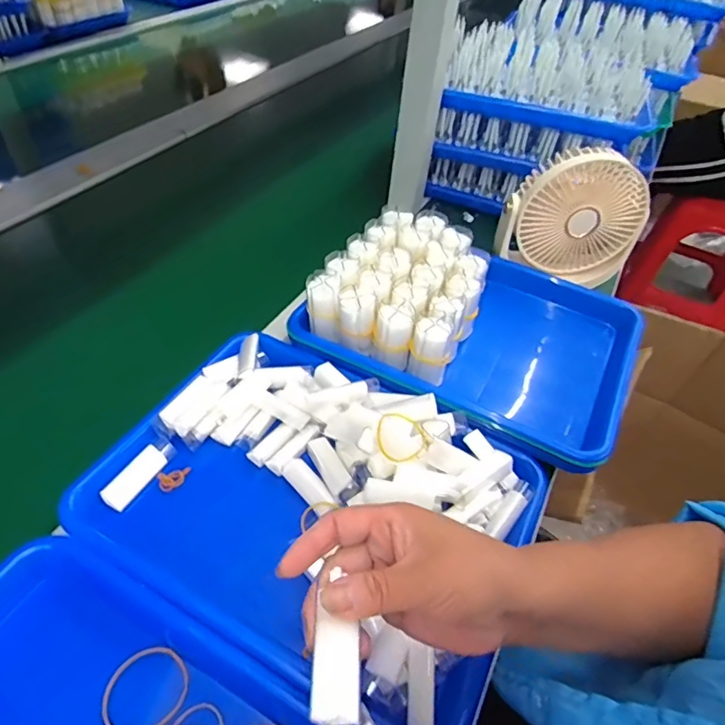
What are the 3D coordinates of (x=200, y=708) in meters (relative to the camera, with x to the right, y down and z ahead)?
(-0.105, 0.224, 0.334)

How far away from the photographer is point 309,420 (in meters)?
0.463

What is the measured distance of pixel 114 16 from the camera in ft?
3.961

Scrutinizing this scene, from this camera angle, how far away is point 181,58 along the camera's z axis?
197.0 centimetres

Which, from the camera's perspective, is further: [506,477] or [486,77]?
[486,77]

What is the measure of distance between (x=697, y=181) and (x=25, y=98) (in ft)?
6.066

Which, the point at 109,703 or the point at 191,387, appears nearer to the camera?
the point at 109,703

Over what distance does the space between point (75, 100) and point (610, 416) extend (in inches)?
54.07

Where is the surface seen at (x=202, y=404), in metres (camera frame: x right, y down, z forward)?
(-0.143, 0.038, 0.460)

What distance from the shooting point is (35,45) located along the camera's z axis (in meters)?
1.091

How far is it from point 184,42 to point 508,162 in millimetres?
1752

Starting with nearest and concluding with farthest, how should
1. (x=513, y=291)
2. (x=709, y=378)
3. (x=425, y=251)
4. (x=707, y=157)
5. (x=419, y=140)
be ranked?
1. (x=425, y=251)
2. (x=513, y=291)
3. (x=419, y=140)
4. (x=709, y=378)
5. (x=707, y=157)

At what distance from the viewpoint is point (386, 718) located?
0.322m

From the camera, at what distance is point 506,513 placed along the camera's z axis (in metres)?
0.412

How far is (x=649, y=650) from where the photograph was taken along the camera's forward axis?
303 millimetres

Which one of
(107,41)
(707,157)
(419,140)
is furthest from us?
(707,157)

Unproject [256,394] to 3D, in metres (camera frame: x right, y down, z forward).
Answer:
(-0.099, 0.030, 0.480)

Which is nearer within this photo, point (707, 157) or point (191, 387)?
point (191, 387)

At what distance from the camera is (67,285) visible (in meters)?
0.694

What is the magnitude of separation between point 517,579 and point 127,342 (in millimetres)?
640

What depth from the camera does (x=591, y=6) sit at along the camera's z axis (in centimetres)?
90.1

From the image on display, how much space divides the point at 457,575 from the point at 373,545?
5.1 centimetres

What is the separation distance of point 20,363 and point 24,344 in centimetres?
2.6
